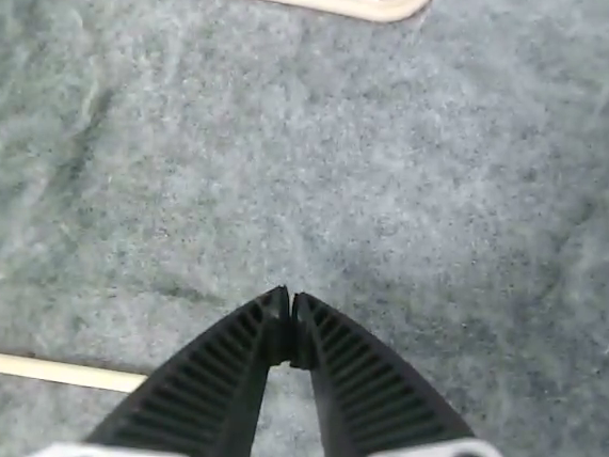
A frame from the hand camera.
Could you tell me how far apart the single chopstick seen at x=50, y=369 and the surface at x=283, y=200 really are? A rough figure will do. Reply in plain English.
Around 9 centimeters.
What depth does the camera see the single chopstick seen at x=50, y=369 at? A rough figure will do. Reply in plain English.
The single chopstick seen at x=50, y=369 sits about 16 centimeters away.
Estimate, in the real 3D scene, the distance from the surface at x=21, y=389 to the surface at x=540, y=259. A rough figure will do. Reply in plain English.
My estimate is 17 centimeters.
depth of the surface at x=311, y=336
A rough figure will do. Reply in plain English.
Around 11 centimeters.
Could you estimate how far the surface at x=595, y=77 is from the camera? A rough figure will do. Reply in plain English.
Close to 16 centimeters.
